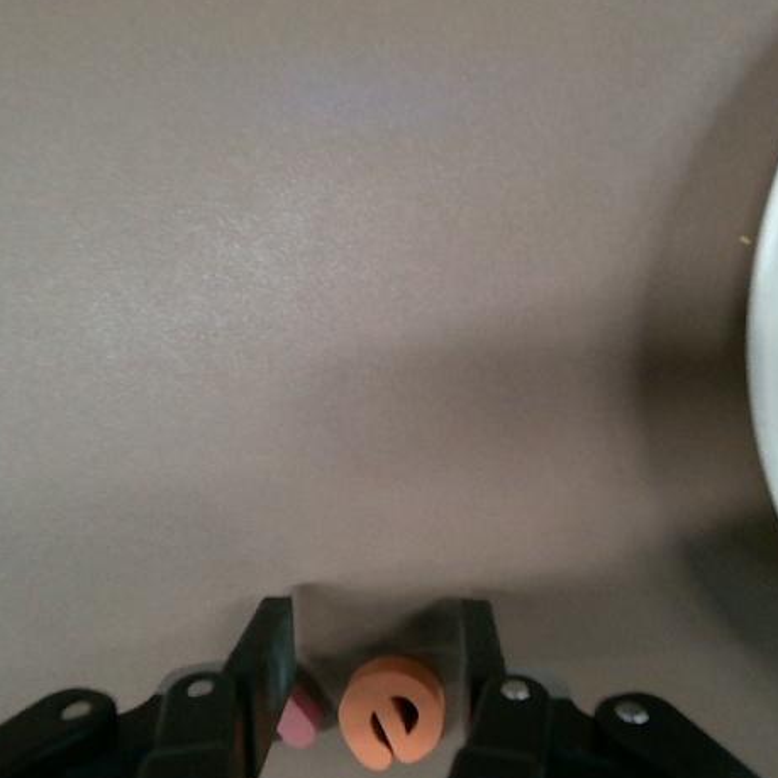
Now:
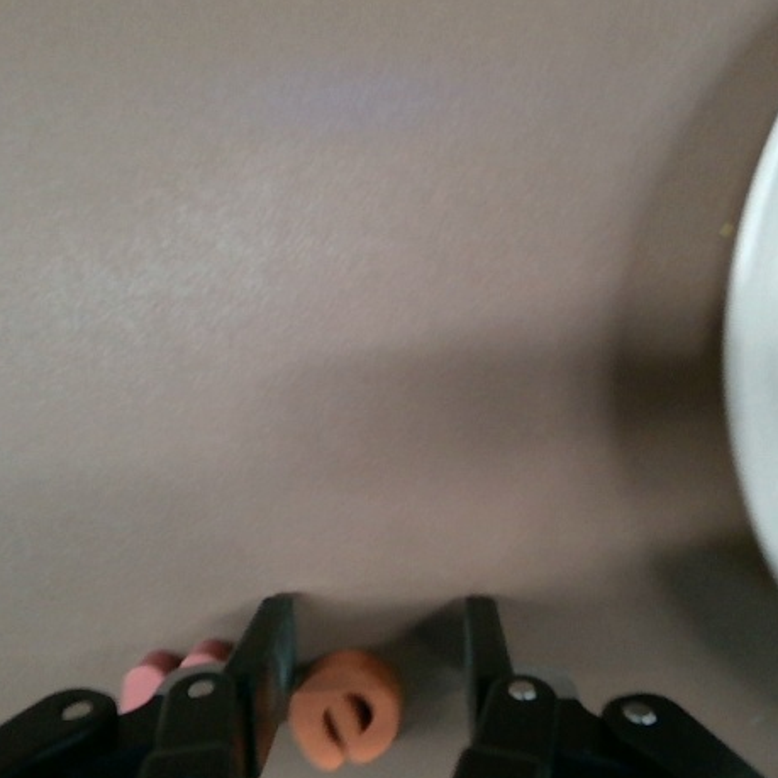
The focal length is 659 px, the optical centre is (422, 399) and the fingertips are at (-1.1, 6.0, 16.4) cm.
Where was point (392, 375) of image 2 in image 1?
[413, 369]
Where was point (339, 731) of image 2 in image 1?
[387, 731]
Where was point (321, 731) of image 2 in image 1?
[370, 732]
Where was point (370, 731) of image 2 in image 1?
[416, 731]
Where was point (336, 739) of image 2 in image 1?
[384, 740]
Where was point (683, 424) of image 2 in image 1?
[709, 415]
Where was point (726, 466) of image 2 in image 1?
[751, 456]
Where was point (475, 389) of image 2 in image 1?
[498, 382]
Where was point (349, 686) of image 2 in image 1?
[393, 688]
